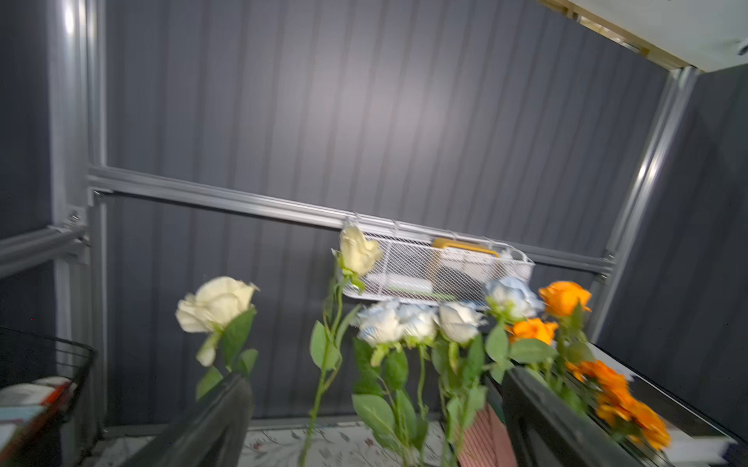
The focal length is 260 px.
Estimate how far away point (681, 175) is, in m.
0.621
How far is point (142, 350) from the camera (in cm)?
51.2
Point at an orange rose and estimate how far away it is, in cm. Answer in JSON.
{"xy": [562, 294], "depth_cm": 44.1}
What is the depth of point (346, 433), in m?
0.592
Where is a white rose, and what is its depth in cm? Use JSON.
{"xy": [461, 320], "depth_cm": 35.5}
